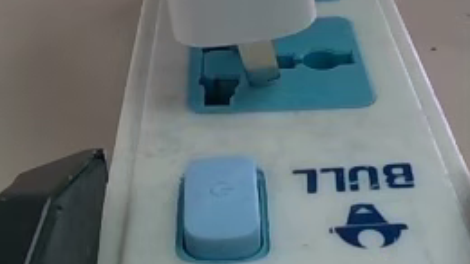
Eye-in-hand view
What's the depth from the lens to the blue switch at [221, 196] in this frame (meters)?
About 0.101 meters.

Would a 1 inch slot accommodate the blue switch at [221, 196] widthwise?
Yes.

